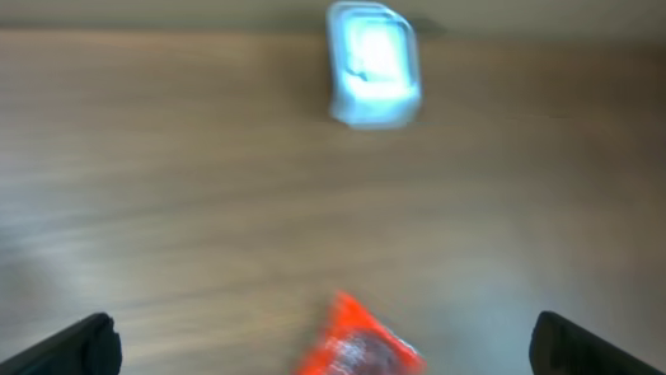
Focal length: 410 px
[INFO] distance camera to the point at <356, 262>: 0.47 m
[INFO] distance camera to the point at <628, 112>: 0.69 m
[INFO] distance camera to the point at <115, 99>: 0.47 m
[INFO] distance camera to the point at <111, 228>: 0.42 m
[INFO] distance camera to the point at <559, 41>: 0.71 m
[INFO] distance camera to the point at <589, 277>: 0.54 m
